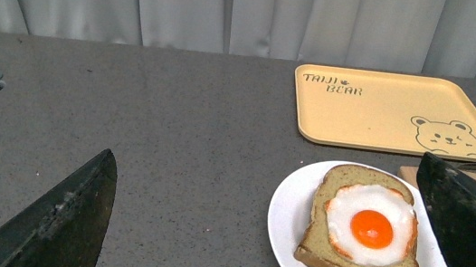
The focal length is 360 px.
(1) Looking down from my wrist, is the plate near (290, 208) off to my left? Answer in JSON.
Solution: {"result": false}
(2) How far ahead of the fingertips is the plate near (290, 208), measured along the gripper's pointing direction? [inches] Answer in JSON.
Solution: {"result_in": 8.1}
